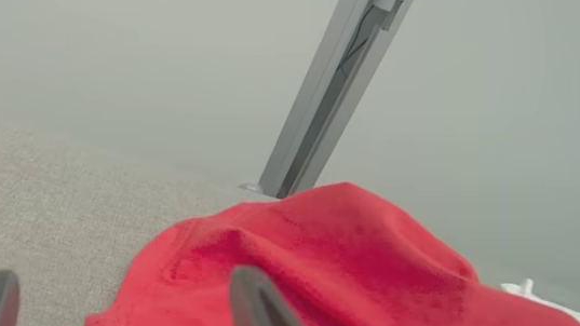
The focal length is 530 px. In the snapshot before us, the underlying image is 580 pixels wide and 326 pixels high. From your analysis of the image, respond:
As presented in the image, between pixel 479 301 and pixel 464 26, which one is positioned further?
pixel 464 26

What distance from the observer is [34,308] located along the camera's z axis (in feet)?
0.73

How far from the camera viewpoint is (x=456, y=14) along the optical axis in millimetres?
677

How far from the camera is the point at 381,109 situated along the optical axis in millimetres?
722

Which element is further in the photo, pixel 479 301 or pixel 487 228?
pixel 487 228

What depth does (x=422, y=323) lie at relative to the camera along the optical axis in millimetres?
248

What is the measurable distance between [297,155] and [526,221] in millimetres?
307

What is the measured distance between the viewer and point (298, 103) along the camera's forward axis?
0.70 m

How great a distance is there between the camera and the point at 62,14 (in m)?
0.62

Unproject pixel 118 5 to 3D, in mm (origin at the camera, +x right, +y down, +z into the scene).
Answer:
(-198, -187, 622)

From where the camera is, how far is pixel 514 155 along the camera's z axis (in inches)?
29.78

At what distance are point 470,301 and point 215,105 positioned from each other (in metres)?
0.49

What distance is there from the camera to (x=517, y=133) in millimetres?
744

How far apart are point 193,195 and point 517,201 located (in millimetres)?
530

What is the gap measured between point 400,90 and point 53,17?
1.398 ft

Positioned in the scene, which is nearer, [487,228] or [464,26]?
[464,26]

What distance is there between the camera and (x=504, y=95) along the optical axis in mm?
721

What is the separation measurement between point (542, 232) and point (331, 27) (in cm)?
39.8

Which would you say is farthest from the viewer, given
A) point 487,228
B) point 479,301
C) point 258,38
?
point 487,228

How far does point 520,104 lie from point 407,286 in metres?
0.53

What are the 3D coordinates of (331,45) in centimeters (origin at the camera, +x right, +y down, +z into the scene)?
(4.3, -13.4, 67.3)

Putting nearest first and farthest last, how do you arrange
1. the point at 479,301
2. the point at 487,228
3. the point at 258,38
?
the point at 479,301, the point at 258,38, the point at 487,228

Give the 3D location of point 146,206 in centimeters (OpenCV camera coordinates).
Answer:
(-9.2, 2.8, 34.4)
